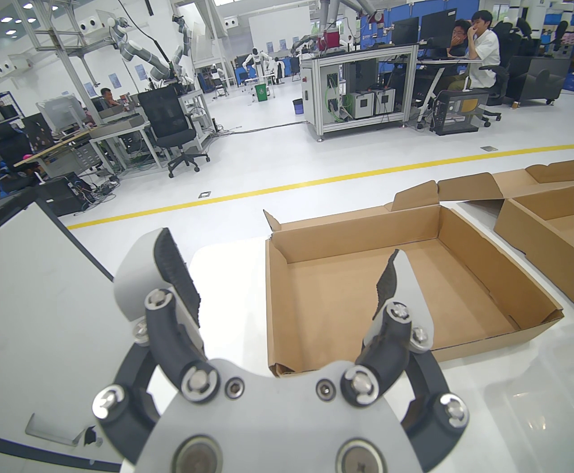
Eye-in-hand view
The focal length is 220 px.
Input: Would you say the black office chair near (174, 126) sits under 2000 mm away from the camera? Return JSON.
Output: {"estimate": false}
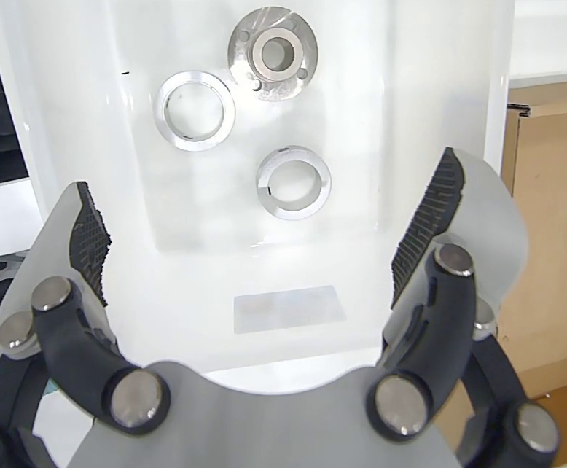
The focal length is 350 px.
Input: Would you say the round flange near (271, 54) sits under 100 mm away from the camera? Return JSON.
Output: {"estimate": false}
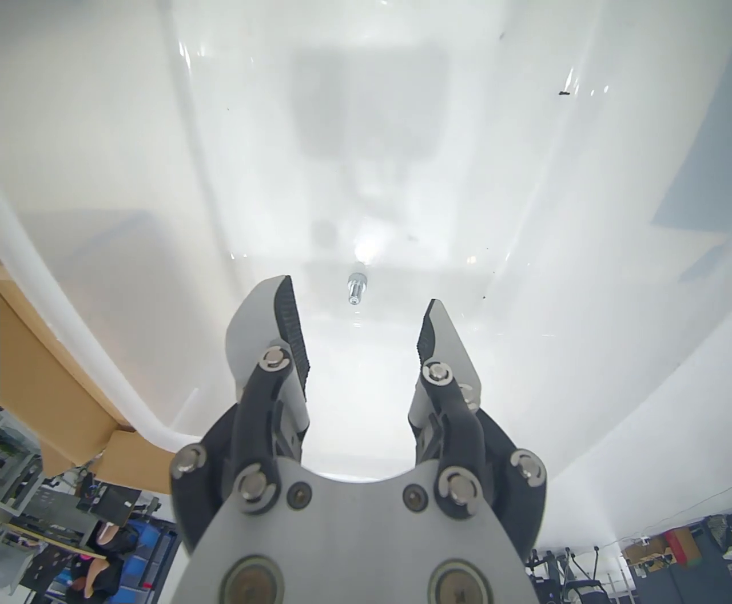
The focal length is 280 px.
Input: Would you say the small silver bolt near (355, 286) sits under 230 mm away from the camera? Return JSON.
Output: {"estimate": true}
